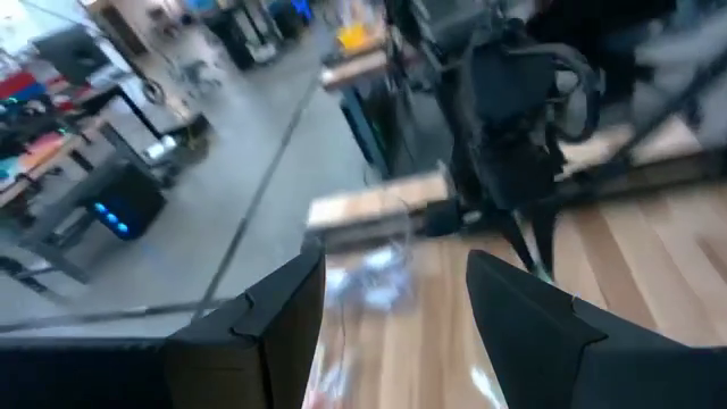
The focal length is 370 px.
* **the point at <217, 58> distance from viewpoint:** 5.81 m
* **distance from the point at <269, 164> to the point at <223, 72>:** 3.50 m
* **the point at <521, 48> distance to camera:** 0.28 m
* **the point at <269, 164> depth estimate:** 3.23 m
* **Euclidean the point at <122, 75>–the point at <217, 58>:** 2.42 m
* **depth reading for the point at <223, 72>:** 5.86 m
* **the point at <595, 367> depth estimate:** 0.06 m
